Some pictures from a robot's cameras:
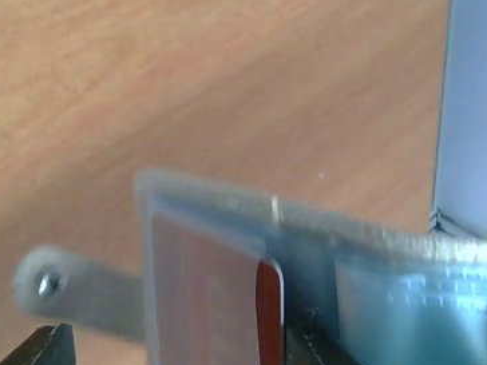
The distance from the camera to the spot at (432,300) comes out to 0.075 m.
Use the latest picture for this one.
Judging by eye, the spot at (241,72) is 0.422 m from the camera.
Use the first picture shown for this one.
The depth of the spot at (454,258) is 0.077 m.
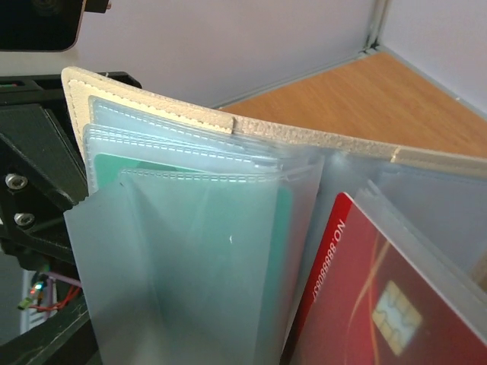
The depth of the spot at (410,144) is 0.539 m.
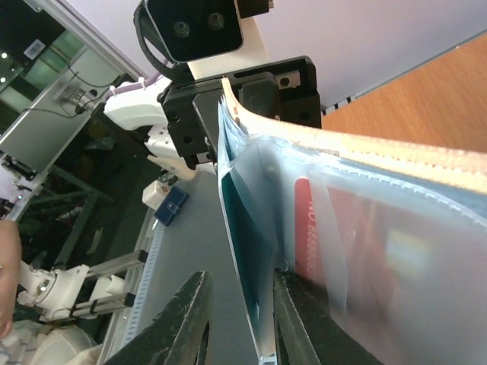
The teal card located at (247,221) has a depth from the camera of 0.092 m.
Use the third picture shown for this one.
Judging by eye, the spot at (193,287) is 0.079 m from the camera.
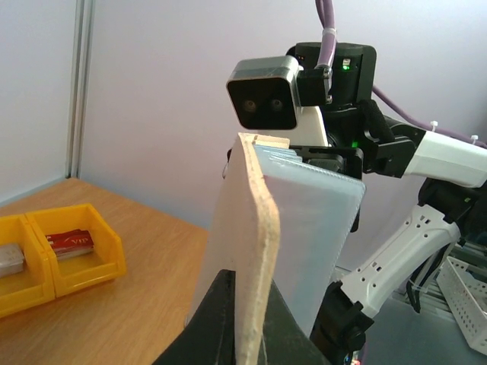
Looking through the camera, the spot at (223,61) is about 0.707 m away.
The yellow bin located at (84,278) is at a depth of 0.511 m.
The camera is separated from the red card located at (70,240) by 0.600 m.
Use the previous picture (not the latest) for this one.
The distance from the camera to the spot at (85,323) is 0.890 m.
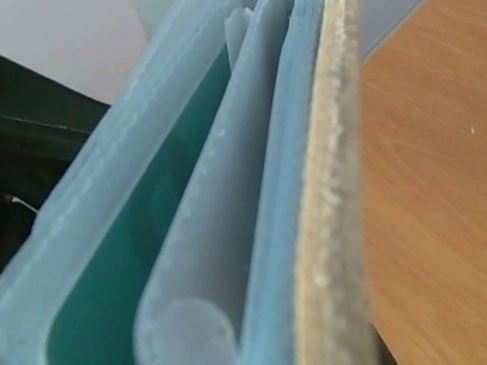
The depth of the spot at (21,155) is 0.129 m.
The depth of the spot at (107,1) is 0.594 m.
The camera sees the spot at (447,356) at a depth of 0.412 m.
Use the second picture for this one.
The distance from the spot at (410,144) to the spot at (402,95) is 0.140 m.
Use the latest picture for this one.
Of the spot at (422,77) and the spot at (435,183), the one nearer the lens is the spot at (435,183).
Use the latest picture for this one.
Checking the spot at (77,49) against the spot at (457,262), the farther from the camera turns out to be the spot at (77,49).
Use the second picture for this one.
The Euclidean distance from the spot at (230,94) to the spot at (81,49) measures 0.327 m.
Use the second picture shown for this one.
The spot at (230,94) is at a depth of 0.726 m.
